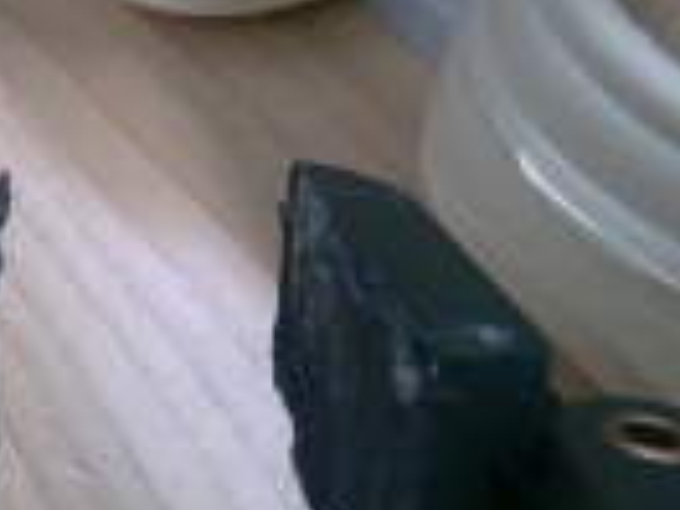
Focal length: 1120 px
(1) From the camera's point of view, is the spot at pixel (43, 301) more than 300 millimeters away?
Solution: no
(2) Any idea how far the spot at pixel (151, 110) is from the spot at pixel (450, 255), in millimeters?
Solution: around 114 millimeters
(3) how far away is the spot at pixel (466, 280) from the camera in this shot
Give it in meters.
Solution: around 0.088 meters
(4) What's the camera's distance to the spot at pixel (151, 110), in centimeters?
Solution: around 19.5 centimeters
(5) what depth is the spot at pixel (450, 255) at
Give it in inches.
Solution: around 3.6 inches
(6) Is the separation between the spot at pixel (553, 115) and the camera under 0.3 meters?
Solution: yes
